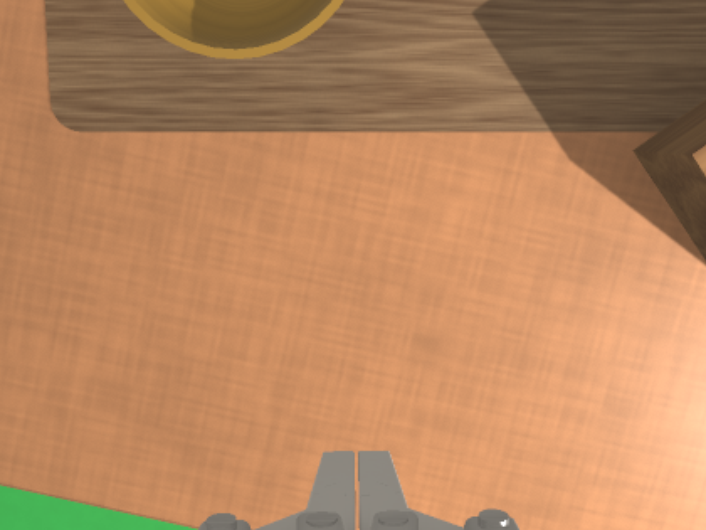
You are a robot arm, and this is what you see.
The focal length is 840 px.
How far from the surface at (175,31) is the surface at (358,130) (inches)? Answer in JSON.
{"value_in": 2.7}
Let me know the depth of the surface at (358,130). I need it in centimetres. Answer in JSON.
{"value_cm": 29.1}
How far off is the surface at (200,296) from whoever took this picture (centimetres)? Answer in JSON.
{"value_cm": 30.1}
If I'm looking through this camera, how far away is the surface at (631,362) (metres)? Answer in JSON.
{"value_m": 0.305}
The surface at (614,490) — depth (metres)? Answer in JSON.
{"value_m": 0.312}
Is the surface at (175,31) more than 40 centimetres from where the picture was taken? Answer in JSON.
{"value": false}
